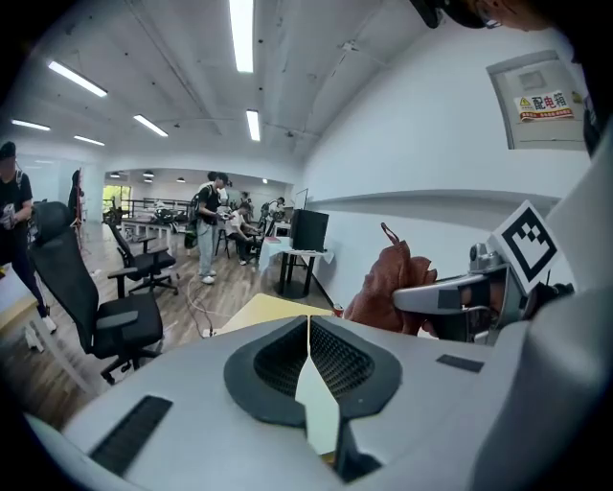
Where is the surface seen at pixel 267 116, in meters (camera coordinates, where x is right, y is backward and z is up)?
(-0.885, -2.560, 2.880)

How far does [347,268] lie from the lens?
1.72 metres

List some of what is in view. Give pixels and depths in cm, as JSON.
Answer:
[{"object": "cloth", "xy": [388, 283], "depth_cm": 15.4}]

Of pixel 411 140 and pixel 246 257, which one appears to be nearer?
pixel 411 140

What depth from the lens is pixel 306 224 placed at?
1698 millimetres

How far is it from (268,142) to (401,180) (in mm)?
4324

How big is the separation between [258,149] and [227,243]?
3.11 meters

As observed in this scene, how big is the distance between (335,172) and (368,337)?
7.752 feet

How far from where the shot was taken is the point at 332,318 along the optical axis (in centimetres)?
9.9

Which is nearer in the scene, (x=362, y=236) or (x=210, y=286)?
(x=362, y=236)

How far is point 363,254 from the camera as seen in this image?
1.46 metres

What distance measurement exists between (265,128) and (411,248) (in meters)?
4.07

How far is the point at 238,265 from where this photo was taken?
2.75 m

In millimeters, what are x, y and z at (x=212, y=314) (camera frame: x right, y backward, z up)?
(-1058, -1353, -775)

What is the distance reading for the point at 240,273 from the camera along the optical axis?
7.968 feet

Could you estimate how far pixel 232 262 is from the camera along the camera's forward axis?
2.84m

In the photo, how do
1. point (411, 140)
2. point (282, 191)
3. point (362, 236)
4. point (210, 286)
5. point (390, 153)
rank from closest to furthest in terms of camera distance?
point (411, 140) < point (390, 153) < point (362, 236) < point (210, 286) < point (282, 191)

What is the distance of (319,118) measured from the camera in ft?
7.83
